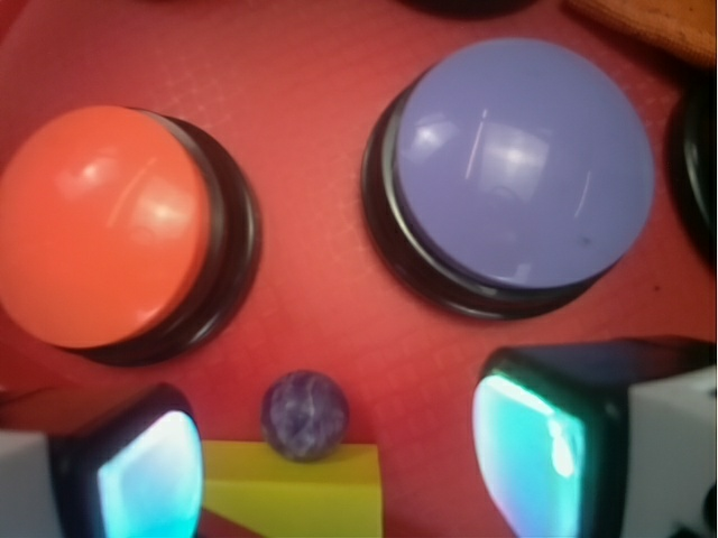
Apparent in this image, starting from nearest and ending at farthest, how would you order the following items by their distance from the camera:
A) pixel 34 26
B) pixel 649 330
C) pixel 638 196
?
pixel 638 196 < pixel 649 330 < pixel 34 26

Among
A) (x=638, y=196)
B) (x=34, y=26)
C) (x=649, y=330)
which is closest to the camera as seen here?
(x=638, y=196)

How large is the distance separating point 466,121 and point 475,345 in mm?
69

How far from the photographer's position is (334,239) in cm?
12.8

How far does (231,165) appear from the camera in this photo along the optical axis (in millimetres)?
119

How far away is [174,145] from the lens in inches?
3.93

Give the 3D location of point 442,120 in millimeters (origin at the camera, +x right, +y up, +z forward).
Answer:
(26, 40, 95)

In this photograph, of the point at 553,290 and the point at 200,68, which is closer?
the point at 553,290

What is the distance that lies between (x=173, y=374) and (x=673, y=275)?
175mm

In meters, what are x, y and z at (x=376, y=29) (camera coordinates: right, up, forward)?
(0.013, 0.093, 0.136)

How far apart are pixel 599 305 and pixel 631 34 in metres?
0.10

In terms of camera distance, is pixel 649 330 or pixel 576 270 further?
pixel 649 330

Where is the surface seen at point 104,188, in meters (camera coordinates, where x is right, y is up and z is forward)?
(-0.064, 0.023, 0.098)

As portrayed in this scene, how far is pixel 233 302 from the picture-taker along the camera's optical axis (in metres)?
0.12

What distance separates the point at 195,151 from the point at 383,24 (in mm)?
89

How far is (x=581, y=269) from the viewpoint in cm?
9.0

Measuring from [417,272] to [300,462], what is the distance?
64 mm

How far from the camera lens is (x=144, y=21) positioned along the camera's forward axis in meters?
0.14

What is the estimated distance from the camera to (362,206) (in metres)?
0.13

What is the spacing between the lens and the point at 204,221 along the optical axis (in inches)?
3.91

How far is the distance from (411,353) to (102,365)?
10.7 cm

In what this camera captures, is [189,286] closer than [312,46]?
Yes

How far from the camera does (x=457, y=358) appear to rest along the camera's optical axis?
120mm
